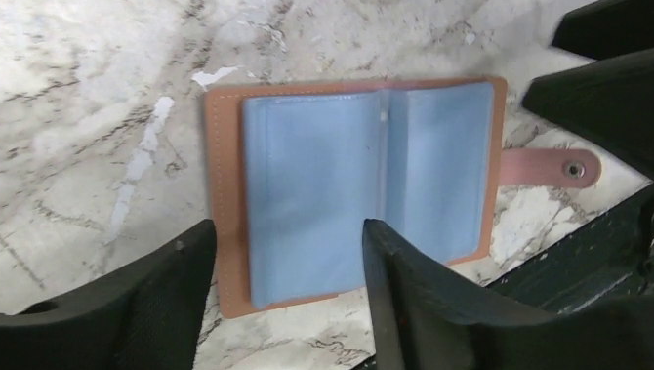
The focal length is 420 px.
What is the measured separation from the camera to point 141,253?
0.172 m

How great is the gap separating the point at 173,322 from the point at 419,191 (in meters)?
0.146

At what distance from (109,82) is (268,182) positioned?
72 mm

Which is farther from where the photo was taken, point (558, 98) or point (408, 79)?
point (408, 79)

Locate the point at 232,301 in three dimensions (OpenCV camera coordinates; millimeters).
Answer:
(-43, 53, 192)

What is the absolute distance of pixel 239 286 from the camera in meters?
0.190

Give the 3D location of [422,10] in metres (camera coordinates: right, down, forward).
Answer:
(0.044, -0.081, 0.197)

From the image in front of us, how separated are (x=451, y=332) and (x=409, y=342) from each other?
26mm

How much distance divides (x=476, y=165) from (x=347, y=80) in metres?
0.088

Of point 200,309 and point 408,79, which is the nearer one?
point 200,309

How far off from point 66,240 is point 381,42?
15.5 centimetres

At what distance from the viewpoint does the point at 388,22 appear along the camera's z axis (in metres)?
0.191

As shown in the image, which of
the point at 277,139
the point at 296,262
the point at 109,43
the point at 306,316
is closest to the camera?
the point at 109,43

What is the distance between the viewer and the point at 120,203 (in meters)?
0.163

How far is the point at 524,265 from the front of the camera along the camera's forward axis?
0.283 meters

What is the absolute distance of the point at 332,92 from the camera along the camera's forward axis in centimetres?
18.5

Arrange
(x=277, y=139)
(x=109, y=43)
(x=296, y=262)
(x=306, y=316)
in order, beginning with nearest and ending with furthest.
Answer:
(x=109, y=43) < (x=277, y=139) < (x=296, y=262) < (x=306, y=316)

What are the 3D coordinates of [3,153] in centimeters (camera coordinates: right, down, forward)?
(-11.3, -1.1, 14.1)

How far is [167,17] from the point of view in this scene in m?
0.152

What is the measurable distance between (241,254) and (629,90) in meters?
0.152

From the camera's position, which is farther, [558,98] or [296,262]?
[296,262]

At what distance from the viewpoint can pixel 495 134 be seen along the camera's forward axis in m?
0.235

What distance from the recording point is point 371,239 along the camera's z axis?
0.131 metres
